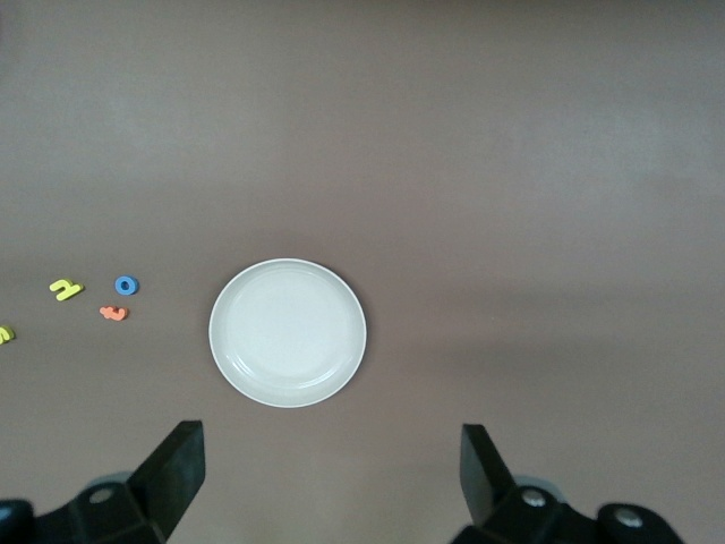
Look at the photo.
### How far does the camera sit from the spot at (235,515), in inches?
I'd estimate 24.8in.

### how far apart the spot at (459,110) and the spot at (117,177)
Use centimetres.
43.0cm or so.

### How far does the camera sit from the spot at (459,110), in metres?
That's 0.538m.

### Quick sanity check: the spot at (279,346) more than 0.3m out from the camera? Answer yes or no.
Yes.

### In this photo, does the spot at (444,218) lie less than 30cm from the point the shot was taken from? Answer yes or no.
No.

